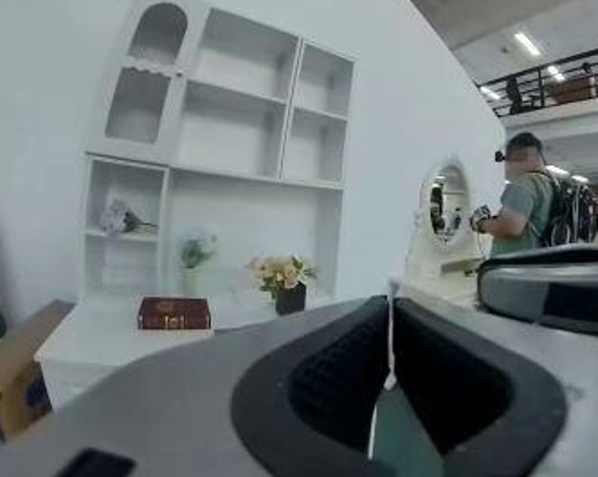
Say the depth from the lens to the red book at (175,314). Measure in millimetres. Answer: The camera is 914 millimetres from the red book at (175,314).
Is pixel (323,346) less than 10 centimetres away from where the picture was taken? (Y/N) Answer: Y.
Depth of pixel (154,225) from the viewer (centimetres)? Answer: Roughly 112.5 centimetres.
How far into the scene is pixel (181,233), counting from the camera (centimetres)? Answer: 123.6 centimetres from the camera.
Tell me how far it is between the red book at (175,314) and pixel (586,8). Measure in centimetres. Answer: Looks like 657.7 centimetres.
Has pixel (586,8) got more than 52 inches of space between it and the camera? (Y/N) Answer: Y.
